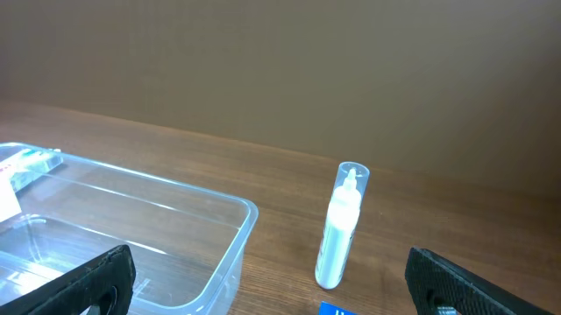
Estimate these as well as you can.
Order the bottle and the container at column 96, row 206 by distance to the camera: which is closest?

bottle

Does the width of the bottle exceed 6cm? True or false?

False

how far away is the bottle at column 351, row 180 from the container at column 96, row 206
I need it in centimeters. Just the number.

34.0

